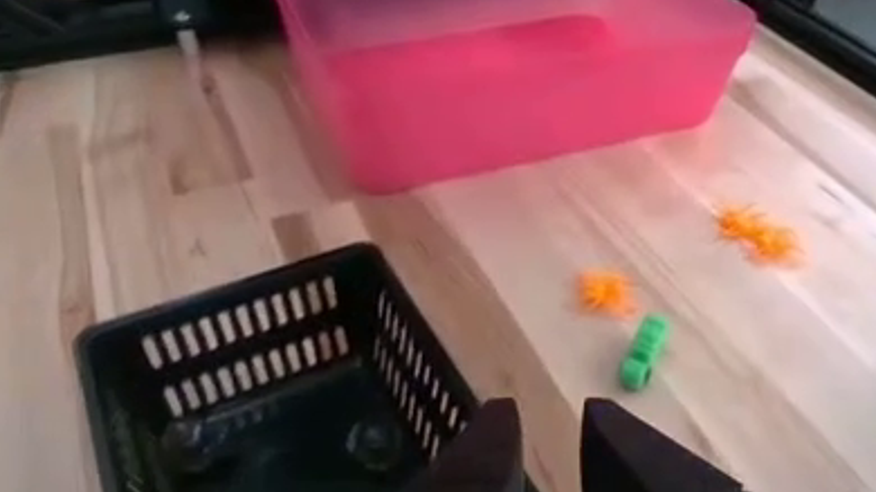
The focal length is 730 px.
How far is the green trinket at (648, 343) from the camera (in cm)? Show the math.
Actual span ≈ 3.8 cm
Edge pixels: (626, 390), (663, 315)
Span in pixels = √((663 - 626)² + (390 - 315)²) = 84 px
Depth = focal length × actual span / span in pixels = 730 × 3.8 / 84 = 33.0 cm
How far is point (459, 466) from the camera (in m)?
0.08
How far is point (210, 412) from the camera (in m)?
0.28
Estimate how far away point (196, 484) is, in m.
0.27
